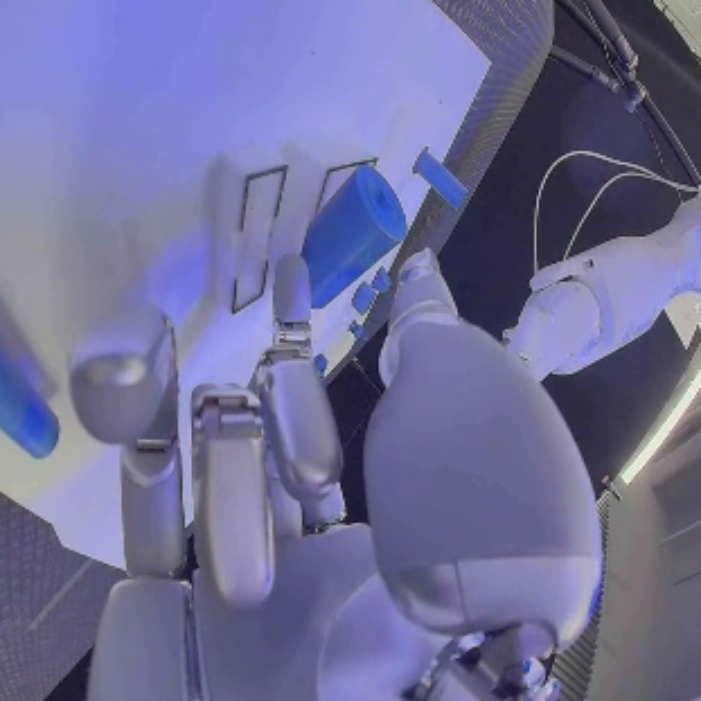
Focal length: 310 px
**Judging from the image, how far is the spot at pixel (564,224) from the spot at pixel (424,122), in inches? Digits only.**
24.6

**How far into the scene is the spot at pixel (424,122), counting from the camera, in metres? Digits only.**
0.193

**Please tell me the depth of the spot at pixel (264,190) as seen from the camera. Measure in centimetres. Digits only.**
10.2

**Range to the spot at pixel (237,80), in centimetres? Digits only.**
7.3

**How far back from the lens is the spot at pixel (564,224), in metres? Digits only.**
0.600

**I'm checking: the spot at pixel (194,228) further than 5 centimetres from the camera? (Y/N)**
Y

